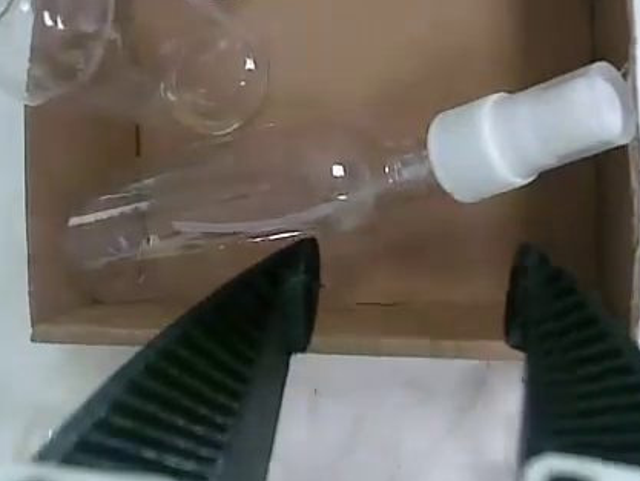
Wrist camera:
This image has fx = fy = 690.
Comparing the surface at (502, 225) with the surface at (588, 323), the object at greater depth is the surface at (502, 225).
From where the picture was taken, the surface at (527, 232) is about 20.3 cm away.
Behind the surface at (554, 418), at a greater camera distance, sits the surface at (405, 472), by 12.3 cm.
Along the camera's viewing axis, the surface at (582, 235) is 19.7 cm out.
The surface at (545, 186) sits 20.1 cm from the camera.
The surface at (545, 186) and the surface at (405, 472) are 9.6 cm apart.
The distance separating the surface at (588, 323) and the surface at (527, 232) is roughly 9.5 cm.
